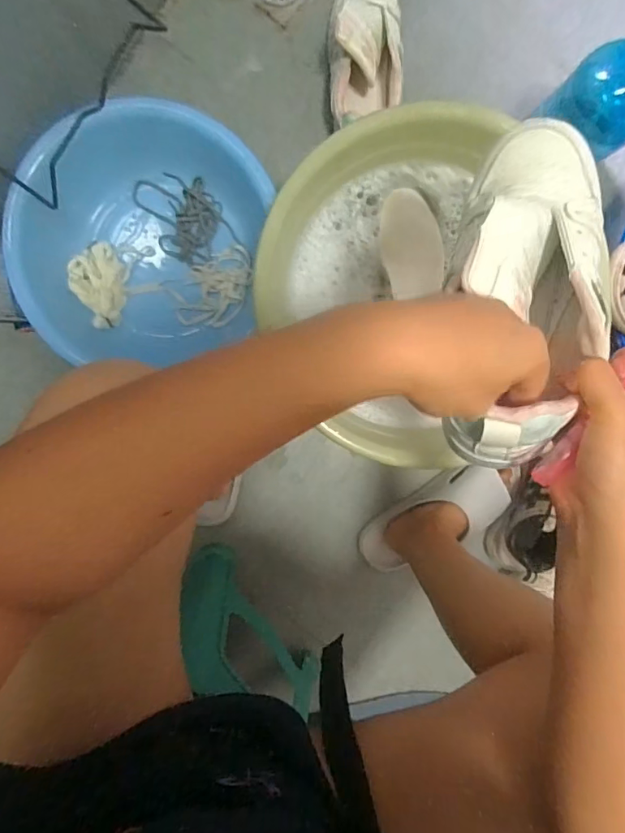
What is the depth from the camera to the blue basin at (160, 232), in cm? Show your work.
Opposite edges: (5, 201), (273, 201)
Physical size across the line of sight: about 35.5 cm
Size in pixels = 273 - 5 = 268 px
Focal length: about 490 px
Distance from the camera = focal length * physical size / size in pixels = 490 * 35.5 / 268 = 64.9 cm
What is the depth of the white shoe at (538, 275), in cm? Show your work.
Opposite edges: (534, 117), (523, 463)
Physical size across the line of sight: about 22.8 cm
Size in pixels = sqrt((534 - 523)^2 + (463 - 117)^2) = 346 px
Distance from the camera = focal length * physical size / size in pixels = 490 * 22.8 / 346 = 32.3 cm
